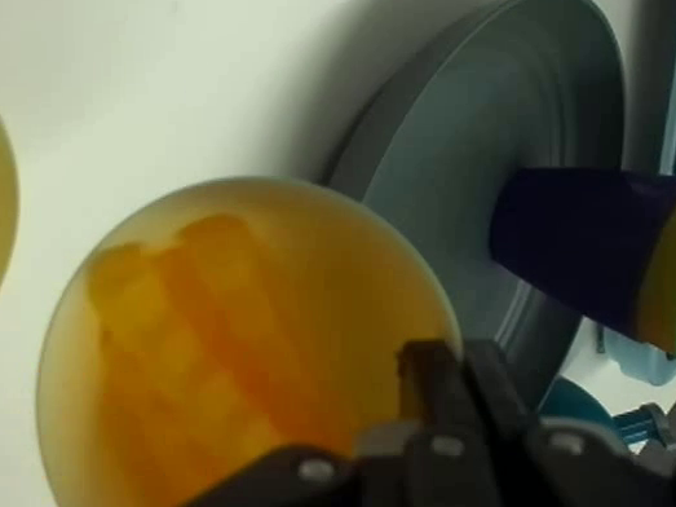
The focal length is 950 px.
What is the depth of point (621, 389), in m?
0.795
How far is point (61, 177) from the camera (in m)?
0.269
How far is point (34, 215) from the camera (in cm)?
26.6
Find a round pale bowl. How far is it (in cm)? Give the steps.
Location: (379, 286)
Edges: (37, 413), (422, 259)
Span in the image = √((422 - 37)² + (413 - 259)²) = 415 px
Real span ≈ 7.5 cm
Distance from the camera = focal length × real span / span in the image = 950 × 7.5 / 415 = 17.2 cm
